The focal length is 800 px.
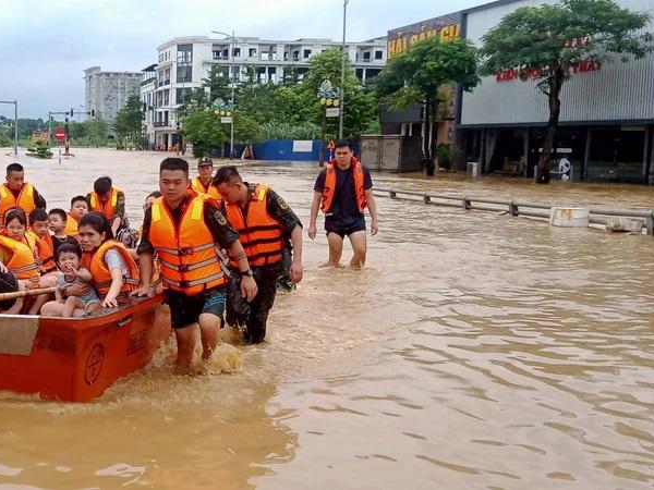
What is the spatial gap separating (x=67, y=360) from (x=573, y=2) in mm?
31271

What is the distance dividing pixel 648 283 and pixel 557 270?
53.3 inches

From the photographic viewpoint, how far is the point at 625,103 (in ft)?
106

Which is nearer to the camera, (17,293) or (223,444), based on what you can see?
(223,444)

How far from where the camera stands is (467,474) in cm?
429

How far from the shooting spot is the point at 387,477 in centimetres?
422

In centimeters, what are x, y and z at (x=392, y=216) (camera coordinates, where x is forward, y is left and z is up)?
(1918, -157, 69)

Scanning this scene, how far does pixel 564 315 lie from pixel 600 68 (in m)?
27.6

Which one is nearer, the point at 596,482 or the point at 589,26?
the point at 596,482

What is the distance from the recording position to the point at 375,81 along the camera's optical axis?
141 ft

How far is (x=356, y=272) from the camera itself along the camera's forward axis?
34.4 feet

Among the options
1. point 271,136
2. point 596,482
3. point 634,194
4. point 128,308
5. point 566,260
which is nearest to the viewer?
point 596,482

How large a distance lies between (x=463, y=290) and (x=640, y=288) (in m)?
2.16

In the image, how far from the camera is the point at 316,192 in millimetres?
9922

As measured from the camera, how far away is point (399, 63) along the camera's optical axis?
4034 cm

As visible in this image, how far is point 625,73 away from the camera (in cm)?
3241

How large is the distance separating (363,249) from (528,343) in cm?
368

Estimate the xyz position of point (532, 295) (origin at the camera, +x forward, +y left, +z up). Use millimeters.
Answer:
(9283, -2354, -581)

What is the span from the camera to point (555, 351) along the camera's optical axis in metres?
6.73

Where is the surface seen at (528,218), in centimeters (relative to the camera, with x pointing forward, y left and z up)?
(1875, -465, 62)

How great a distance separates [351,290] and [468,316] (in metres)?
1.74

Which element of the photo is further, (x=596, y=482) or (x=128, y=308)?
(x=128, y=308)

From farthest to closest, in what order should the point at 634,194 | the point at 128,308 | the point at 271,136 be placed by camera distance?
the point at 271,136
the point at 634,194
the point at 128,308
